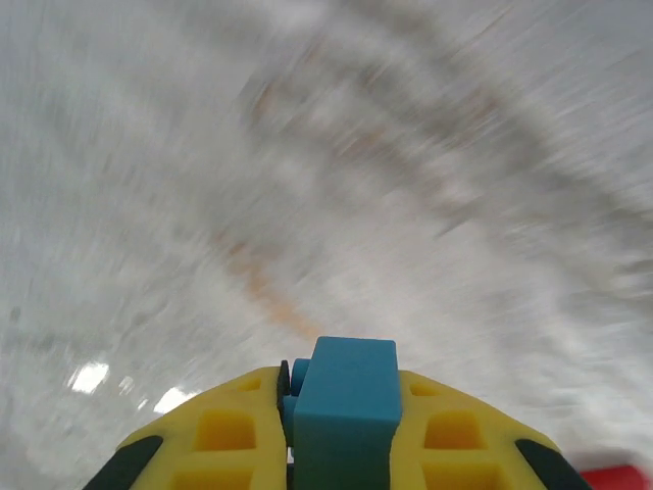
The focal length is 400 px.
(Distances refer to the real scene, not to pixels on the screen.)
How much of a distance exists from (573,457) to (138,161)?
24.5 centimetres

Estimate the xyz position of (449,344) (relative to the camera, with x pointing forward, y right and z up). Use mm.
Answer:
(180, 53, -45)

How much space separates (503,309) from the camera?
0.18 metres

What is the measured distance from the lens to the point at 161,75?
145 millimetres

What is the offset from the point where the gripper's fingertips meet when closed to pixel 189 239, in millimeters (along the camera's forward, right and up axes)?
(59, -55, 37)

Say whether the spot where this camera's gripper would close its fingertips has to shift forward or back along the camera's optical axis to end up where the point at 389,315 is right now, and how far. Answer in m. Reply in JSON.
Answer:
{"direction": "forward", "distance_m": 0.080}

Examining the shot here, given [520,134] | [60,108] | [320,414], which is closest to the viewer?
[320,414]

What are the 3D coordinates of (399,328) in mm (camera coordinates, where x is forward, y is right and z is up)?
(174, 30, -36)

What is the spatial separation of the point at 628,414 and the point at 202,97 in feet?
0.84

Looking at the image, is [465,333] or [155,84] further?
[465,333]

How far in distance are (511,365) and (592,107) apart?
12.6 centimetres

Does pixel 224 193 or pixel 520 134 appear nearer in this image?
pixel 224 193

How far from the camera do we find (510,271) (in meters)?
0.18

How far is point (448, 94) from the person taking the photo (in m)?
0.17

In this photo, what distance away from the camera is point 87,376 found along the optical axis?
0.489ft

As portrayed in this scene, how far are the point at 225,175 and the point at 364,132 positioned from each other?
0.190ft

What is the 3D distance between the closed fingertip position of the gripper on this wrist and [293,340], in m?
0.07

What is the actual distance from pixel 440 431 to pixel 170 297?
0.390 ft

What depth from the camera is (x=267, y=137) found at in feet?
0.51

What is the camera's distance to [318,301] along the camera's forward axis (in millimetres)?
165

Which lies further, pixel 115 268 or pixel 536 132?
pixel 536 132

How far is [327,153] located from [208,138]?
46 millimetres

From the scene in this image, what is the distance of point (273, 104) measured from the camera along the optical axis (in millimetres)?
154

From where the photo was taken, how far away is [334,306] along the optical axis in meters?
0.17

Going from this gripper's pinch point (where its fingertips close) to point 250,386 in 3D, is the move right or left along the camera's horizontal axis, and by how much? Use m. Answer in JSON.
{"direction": "left", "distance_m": 0.018}

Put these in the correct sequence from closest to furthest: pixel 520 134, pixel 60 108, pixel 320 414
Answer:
pixel 320 414 < pixel 60 108 < pixel 520 134

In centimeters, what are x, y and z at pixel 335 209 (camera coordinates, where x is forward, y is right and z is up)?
(16.3, 0.2, 1.5)
